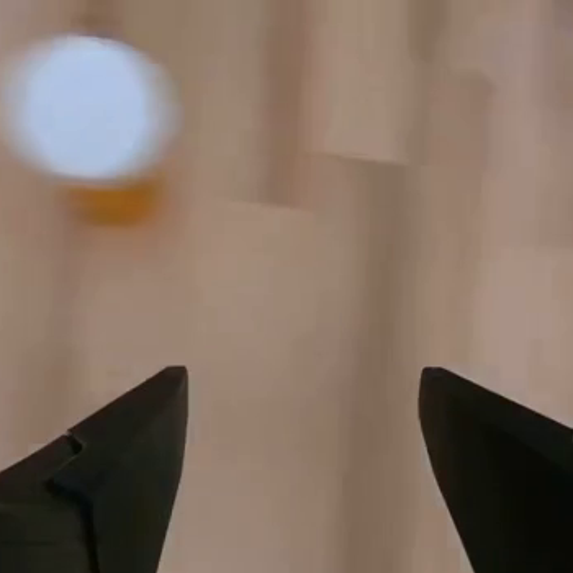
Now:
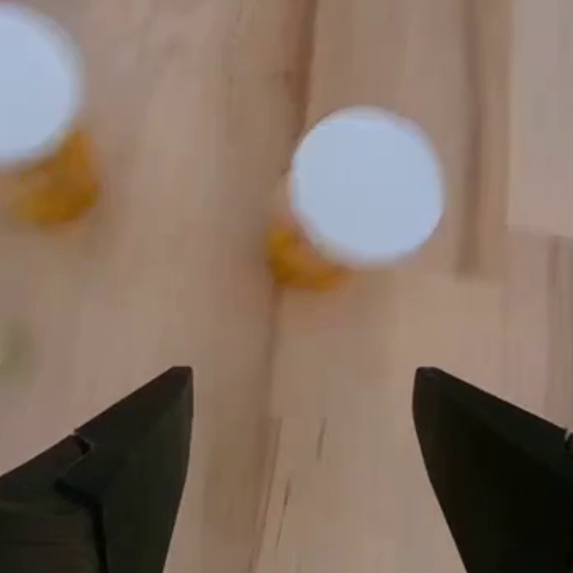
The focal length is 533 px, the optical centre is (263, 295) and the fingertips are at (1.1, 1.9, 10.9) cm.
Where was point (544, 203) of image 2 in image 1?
[356, 130]
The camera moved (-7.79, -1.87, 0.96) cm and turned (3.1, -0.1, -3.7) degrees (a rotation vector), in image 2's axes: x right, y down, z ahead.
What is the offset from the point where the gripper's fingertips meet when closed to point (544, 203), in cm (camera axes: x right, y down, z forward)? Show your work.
In image 1: (356, 130)
Lens distortion: small
With the camera's turn undone = (356, 130) rotated by (-3.1, 0.1, 3.7) degrees = (365, 167)
Shift in x = 365 - 544 = -179 px
Pixels from centre = 365 - 263 = 102 px
Depth = (focal length × move right - pixels from centre × move ahead) / shift = (533 × (-7.79) - 102 × 0.96) / (-179) = (-4152.07 - 97.92) / (-179) = -4249.99 / (-179) = 23.7 cm
Right of the camera = (x - centre x) × depth / focal length = (544 - 263) × 23.7 / 533 = 12.5 cm
Down from the camera = (y - centre y) × depth / focal length = (203 - 295) × 23.7 / 533 = -4.1 cm
Offset = (right, down, depth) - fingertips = (12.5, -4.1, 23.7) - (1.1, 1.9, 10.9) = (11.4, -6.0, 12.8) cm
Between the fingers? no
